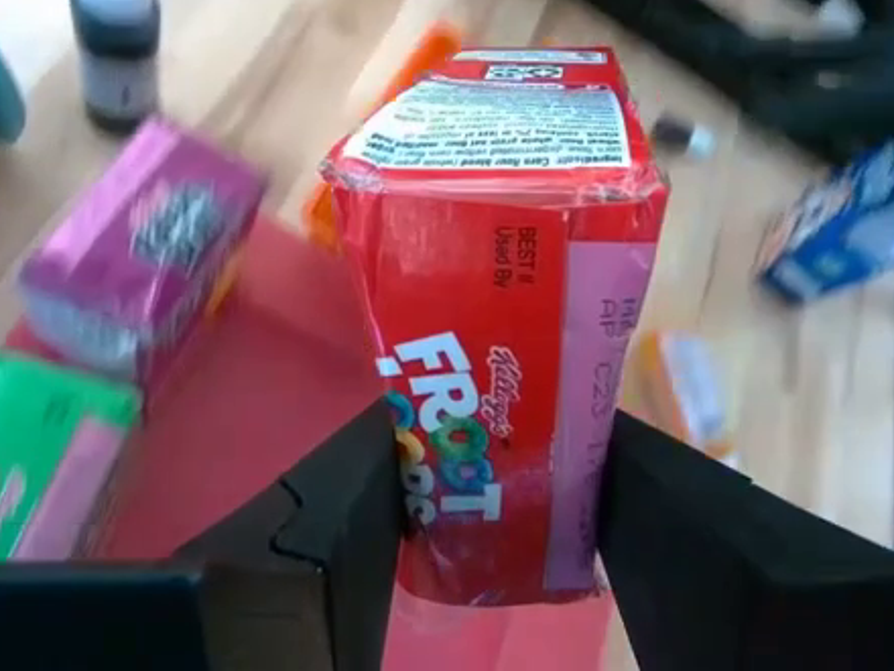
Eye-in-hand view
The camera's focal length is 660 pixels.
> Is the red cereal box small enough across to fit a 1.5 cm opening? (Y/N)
N
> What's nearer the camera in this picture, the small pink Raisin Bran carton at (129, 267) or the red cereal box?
red cereal box
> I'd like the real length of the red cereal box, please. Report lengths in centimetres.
9.6
